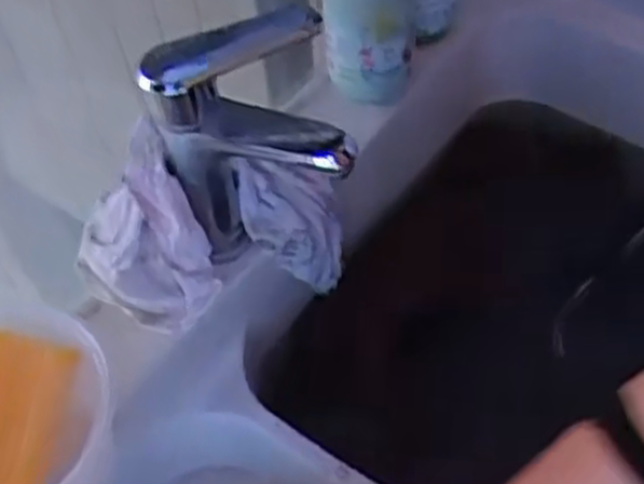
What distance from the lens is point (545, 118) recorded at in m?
0.80

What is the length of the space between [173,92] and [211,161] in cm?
5.3

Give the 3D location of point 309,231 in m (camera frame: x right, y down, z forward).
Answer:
(-0.009, -0.007, 0.643)

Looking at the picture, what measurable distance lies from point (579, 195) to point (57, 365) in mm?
479

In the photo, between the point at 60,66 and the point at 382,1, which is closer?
the point at 382,1

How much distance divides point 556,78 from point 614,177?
0.349 ft

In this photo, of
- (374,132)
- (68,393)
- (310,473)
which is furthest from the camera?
(374,132)

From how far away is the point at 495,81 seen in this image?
0.79 m

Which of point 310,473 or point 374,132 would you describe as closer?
point 310,473

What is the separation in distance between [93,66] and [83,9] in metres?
0.05

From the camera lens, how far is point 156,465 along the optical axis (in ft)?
2.08

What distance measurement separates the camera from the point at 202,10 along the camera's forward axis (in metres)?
0.84

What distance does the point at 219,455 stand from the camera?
0.64 meters

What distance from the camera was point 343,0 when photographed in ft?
2.10

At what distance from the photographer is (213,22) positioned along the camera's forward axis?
33.53 inches

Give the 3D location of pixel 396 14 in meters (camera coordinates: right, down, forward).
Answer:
(0.057, -0.173, 0.655)

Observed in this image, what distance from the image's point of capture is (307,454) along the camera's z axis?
1.987 ft

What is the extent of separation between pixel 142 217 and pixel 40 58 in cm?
27.7

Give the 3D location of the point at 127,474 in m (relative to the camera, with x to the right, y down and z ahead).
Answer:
(-0.141, 0.170, 0.631)

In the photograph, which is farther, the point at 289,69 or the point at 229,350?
the point at 289,69

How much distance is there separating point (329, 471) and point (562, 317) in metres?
0.25

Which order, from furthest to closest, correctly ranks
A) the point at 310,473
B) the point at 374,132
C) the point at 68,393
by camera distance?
the point at 374,132 → the point at 310,473 → the point at 68,393

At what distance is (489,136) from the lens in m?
0.81
